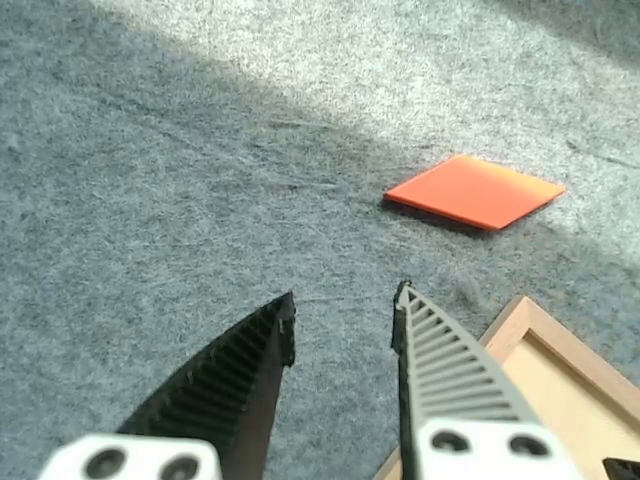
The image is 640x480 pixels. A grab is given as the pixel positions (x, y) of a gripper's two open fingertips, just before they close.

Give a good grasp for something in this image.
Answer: [[454, 250], [484, 138]]

